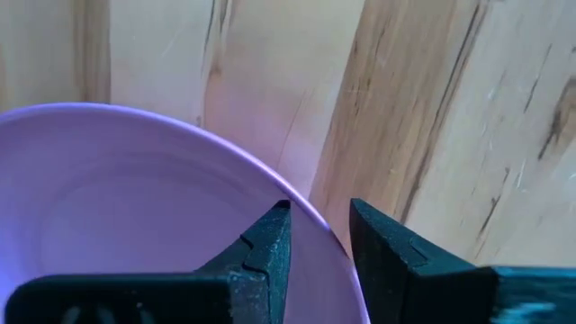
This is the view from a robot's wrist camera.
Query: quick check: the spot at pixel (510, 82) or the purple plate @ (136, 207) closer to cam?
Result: spot at pixel (510, 82)
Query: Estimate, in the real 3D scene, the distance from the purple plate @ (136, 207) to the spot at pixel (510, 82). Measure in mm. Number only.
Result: 159
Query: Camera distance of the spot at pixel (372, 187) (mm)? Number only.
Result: 125
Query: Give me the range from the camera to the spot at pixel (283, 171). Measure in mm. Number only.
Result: 125
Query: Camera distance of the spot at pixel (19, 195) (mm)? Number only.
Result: 126
